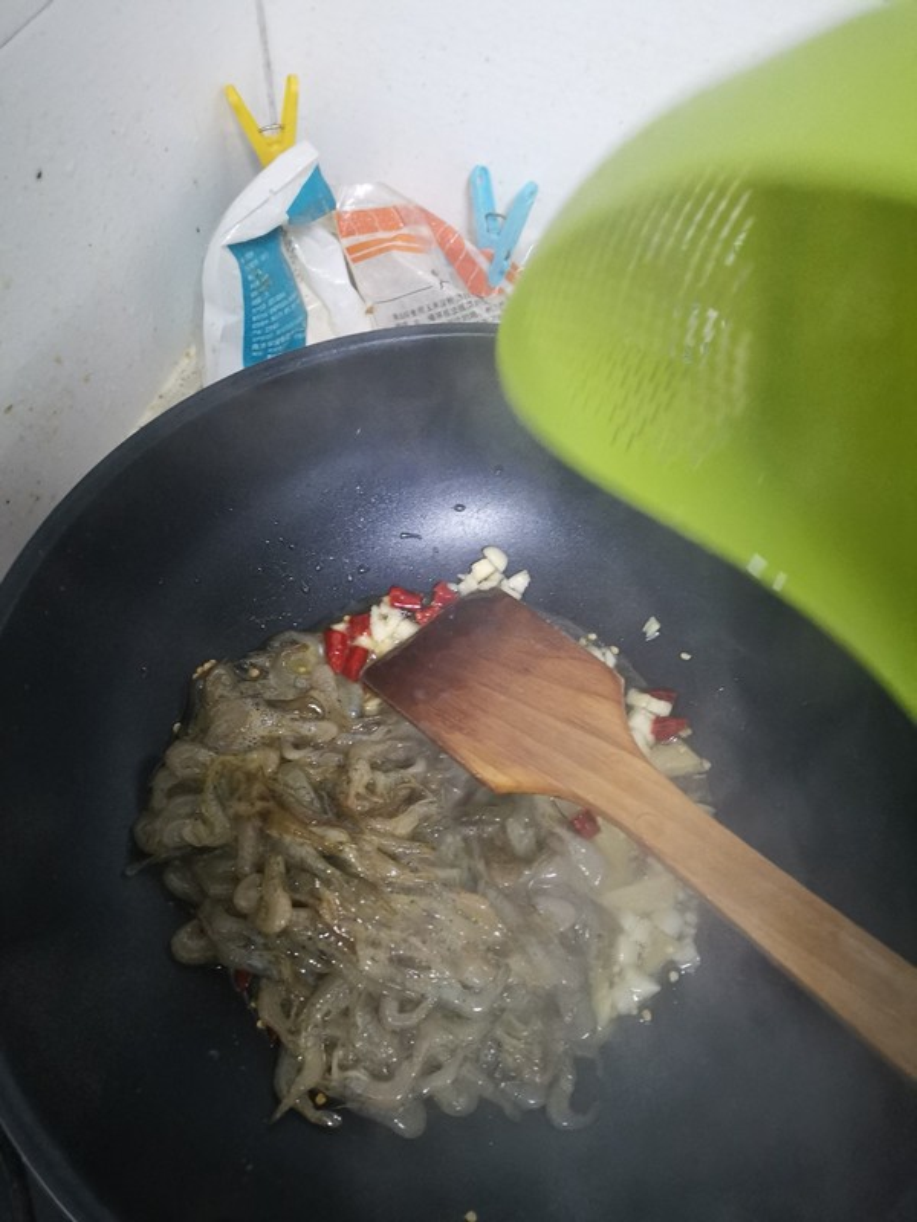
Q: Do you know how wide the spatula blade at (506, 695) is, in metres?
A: Just about 0.064 metres.
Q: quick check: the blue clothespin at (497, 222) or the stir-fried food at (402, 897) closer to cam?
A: The nearer one is the stir-fried food.
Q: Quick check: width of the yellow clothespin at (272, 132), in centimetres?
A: It's about 2.6 centimetres across.
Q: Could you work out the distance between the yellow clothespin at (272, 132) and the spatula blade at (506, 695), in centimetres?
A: 28.0 centimetres
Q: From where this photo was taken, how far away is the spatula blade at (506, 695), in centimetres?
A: I'd say 49.0 centimetres.
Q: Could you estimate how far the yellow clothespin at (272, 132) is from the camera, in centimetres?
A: 57.7 centimetres, roughly.
